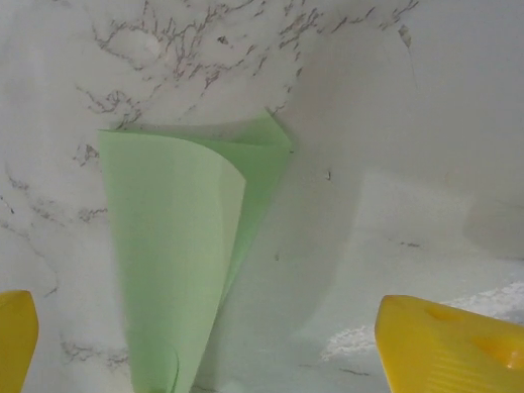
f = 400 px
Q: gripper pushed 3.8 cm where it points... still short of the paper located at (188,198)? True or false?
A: true
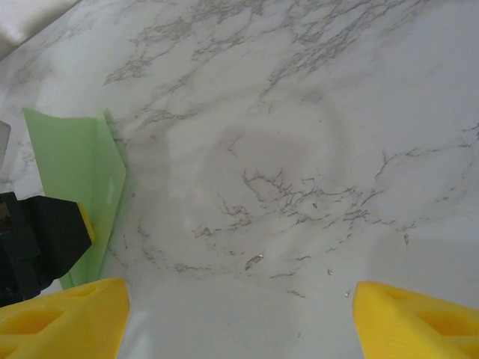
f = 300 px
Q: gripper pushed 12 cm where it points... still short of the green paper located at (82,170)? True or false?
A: true
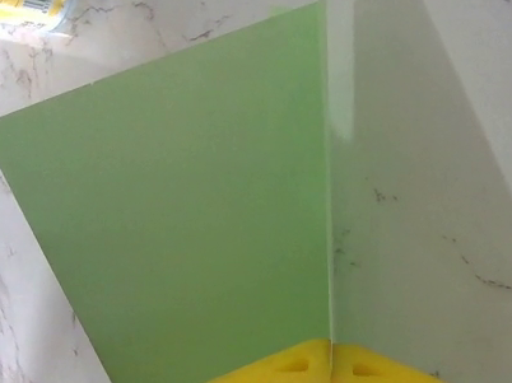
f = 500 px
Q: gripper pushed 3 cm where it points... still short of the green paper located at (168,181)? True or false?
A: true
